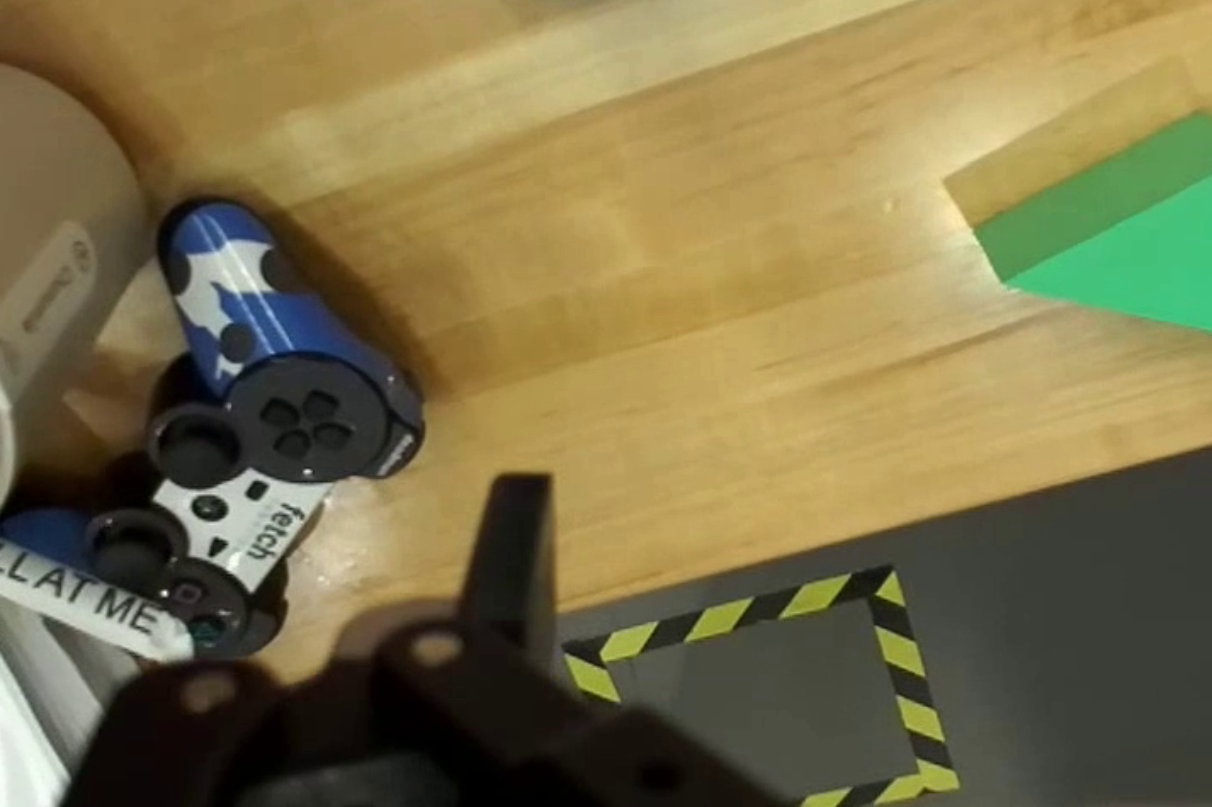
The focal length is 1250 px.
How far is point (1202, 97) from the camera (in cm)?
35.2
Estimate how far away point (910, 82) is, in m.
0.349
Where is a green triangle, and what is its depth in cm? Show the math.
Position in the image: (1156, 238)
Edges: (1155, 318), (1200, 114)
Apparent size = sqrt((1200 - 1155)^2 + (318 - 114)^2) = 209 px
Physical size: about 5.9 cm
Depth = focal length * physical size / apparent size = 1250 * 5.9 / 209 = 35.3 cm
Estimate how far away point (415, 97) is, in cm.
35.1
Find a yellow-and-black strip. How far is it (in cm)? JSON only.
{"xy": [869, 586], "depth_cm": 172.0}
